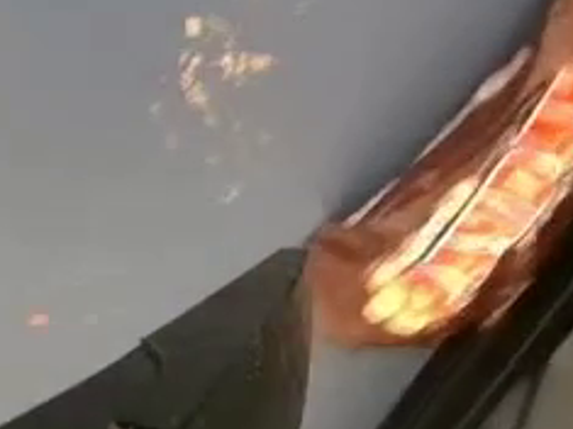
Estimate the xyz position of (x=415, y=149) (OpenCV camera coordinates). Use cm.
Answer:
(2.5, -1.2, 14.9)

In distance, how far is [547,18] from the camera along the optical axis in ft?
0.457

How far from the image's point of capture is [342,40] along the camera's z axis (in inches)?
5.30

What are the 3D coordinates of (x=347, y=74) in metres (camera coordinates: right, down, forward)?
(0.011, -0.025, 0.138)

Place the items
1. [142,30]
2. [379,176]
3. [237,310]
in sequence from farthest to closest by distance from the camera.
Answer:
[379,176] → [142,30] → [237,310]

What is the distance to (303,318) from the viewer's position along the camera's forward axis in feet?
0.313

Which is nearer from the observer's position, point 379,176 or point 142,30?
point 142,30

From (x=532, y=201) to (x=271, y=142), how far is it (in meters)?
0.048

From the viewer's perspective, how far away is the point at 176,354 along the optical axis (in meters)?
0.076

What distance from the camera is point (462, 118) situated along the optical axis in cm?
14.1

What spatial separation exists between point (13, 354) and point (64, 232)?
28mm

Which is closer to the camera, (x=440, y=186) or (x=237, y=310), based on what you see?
(x=237, y=310)

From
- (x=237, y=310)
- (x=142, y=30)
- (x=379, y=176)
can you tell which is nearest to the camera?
(x=237, y=310)

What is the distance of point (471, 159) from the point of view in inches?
5.35

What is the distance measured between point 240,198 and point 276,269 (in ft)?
0.166

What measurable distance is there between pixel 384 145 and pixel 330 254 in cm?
2.3

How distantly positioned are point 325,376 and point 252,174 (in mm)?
53

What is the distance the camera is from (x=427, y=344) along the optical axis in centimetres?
16.9

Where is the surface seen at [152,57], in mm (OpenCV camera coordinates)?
(-21, -26, 130)

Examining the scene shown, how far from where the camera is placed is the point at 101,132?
136 mm

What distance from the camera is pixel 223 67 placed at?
13.3cm

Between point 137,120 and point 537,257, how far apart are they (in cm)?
7.9
